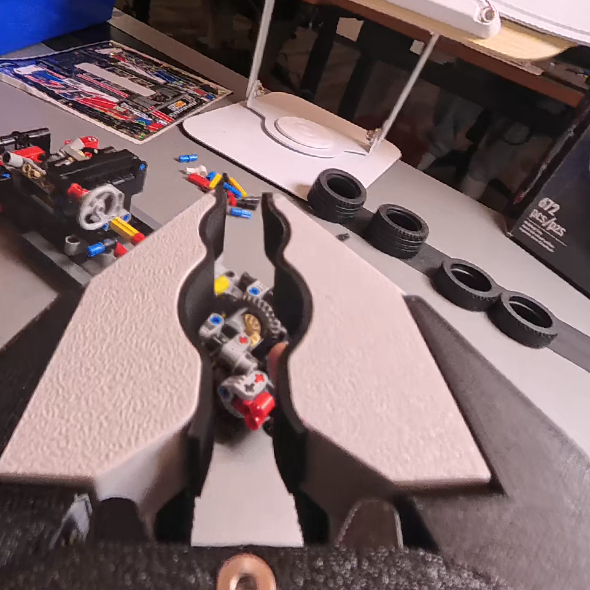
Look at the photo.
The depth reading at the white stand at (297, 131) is 478 millimeters.
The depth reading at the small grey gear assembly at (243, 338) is 225 millimeters.
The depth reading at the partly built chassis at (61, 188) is 226 millimeters.
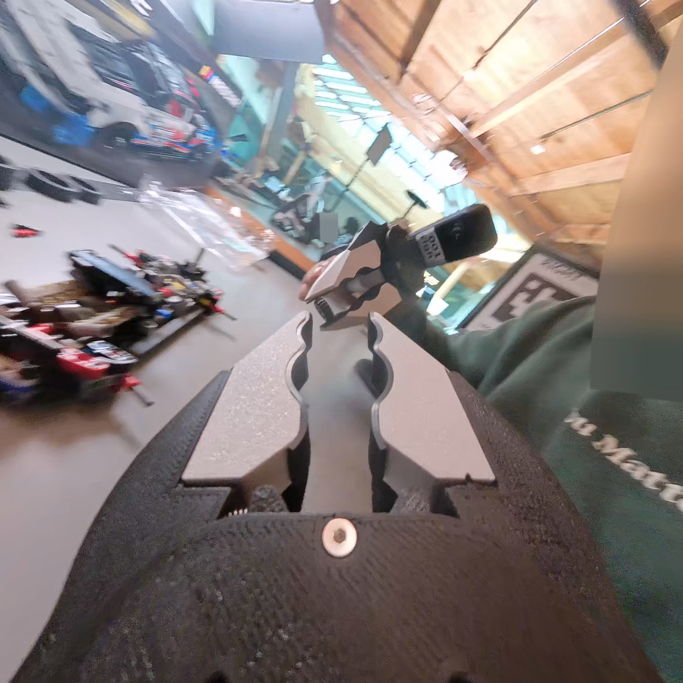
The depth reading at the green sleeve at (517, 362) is 372 millimeters.
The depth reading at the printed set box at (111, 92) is 418 millimeters.
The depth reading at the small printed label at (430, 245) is 302 millimeters.
